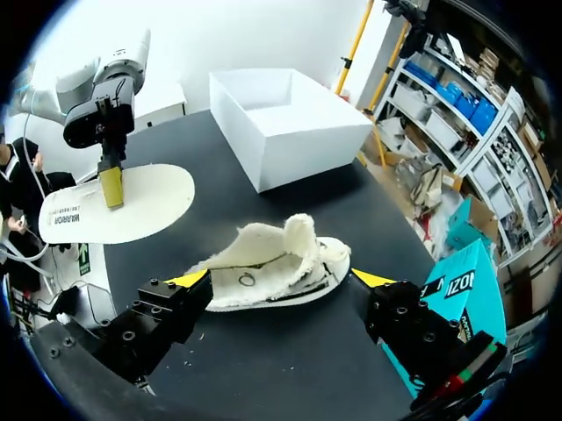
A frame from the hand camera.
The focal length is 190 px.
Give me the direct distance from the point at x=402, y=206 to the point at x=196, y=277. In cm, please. Straight line: 176.4 cm.
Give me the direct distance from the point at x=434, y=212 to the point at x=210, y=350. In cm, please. Straight line: 184.0 cm.
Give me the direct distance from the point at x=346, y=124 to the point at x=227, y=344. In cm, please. Straight line: 44.9 cm.
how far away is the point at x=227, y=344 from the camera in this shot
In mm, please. Its depth is about 217 mm.
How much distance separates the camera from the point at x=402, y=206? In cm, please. That's 142.9 cm.
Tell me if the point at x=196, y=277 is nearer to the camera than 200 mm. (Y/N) Y
